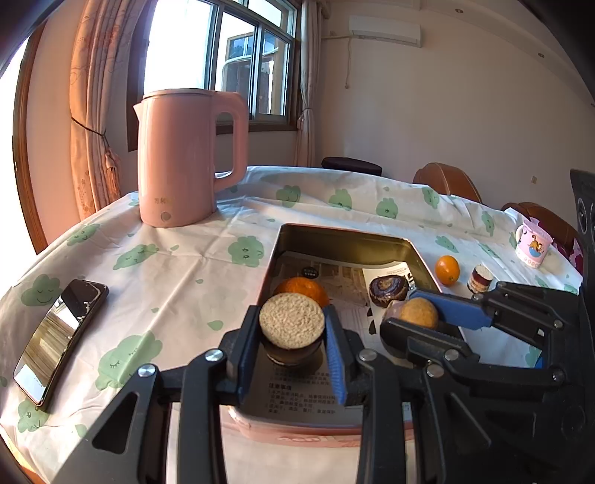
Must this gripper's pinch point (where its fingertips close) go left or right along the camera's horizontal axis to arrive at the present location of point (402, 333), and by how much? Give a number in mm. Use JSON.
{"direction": "right", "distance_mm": 60}

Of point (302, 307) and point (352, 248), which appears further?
point (352, 248)

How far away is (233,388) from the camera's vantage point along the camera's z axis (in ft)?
0.218

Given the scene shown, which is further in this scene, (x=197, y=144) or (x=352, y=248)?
(x=197, y=144)

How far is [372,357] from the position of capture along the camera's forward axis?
2.96 inches

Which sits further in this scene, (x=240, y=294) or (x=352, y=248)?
(x=352, y=248)

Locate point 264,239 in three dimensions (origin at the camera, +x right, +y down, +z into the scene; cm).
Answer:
(-3.5, -2.0, 30.1)

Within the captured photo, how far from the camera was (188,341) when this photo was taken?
15.7 centimetres

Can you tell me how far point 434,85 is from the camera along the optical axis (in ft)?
4.996

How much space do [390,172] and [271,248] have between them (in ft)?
7.992

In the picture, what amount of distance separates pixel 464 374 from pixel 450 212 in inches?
17.50

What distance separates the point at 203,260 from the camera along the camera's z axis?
25.0cm

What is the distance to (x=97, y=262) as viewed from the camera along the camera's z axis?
224 millimetres

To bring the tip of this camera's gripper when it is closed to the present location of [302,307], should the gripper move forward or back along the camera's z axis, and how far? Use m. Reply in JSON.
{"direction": "back", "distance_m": 0.020}

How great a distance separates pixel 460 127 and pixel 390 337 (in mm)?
2699

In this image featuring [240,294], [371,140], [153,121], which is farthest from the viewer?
[371,140]

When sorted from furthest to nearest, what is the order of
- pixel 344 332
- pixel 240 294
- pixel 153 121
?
pixel 153 121 > pixel 240 294 > pixel 344 332

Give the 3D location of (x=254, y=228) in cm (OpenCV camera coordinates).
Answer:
(-5.3, -3.9, 32.7)

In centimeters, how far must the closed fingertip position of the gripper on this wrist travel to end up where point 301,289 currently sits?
4.0

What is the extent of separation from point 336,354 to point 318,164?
2.606 metres

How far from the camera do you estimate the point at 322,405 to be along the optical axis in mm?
124

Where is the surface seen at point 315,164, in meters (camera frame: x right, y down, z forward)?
(0.268, -0.990, 2.345)

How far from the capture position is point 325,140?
236.8cm

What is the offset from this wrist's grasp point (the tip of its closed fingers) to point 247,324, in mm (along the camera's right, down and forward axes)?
(-20, -3, -32)

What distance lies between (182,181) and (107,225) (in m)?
0.144

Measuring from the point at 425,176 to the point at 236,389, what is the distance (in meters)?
2.005

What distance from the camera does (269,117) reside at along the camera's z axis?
5.808ft
